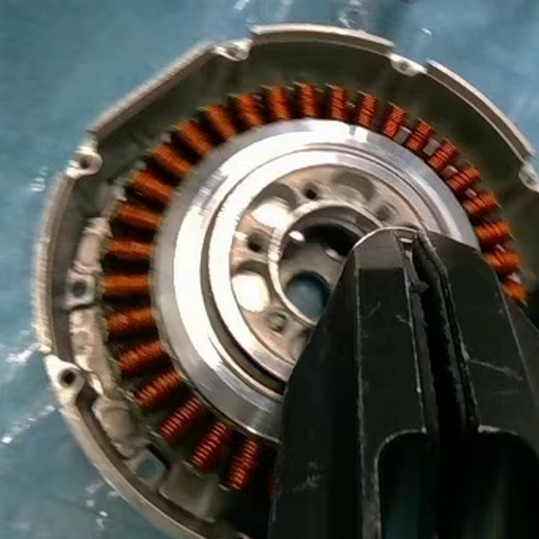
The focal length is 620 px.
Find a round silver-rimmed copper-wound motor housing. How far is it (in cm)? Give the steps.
Pixel: (209, 209)
Endpoints: (77, 436), (460, 80)
Span in pixels = √((460 - 77)² + (436 - 80)²) = 523 px
Physical span ≈ 9.3 cm
Depth = focal length · physical span / span in pixels = 620 · 9.3 / 523 = 11.0 cm
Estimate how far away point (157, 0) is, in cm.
15.3
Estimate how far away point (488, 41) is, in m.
0.176
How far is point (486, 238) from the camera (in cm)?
12.3
